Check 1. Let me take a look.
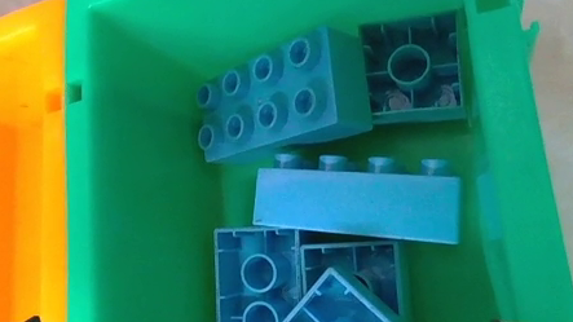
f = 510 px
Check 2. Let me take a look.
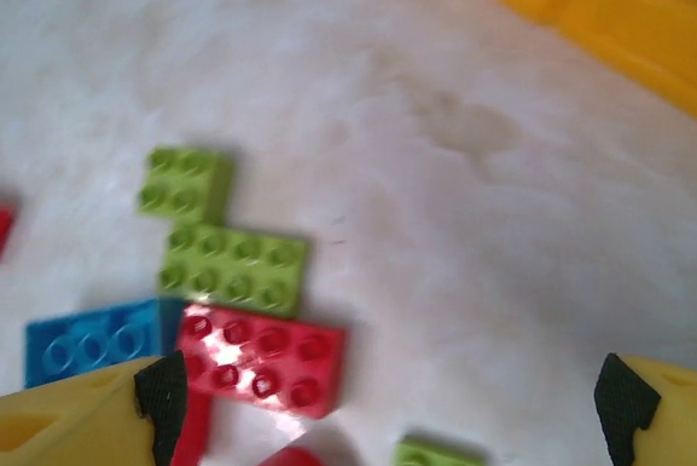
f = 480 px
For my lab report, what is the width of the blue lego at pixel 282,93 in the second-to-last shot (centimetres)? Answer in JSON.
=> {"value_cm": 3.2}
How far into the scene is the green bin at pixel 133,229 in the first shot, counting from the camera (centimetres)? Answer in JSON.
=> {"value_cm": 15.8}
